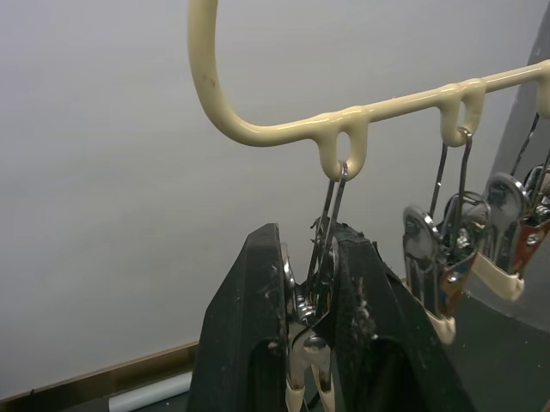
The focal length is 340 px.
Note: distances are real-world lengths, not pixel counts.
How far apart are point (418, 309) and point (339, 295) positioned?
1.8 cm

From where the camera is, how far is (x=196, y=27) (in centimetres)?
6.7

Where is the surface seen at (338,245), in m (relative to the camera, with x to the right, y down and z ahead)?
(0.016, 0.010, 0.081)

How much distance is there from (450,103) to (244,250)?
8.6cm

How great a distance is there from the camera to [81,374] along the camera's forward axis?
864 millimetres

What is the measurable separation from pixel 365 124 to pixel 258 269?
5.3 centimetres

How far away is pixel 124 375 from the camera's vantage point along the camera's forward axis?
35.03 inches

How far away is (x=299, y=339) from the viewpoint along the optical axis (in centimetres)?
8.5

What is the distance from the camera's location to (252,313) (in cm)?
6.3

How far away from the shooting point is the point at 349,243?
0.264ft

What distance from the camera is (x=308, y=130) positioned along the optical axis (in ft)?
0.29

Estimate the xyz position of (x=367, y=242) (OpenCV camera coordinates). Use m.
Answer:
(0.023, 0.009, 0.081)

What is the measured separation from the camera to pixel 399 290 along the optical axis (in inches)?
2.68

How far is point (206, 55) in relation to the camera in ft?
0.23

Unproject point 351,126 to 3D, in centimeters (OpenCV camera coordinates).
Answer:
(2.2, -2.1, 9.4)
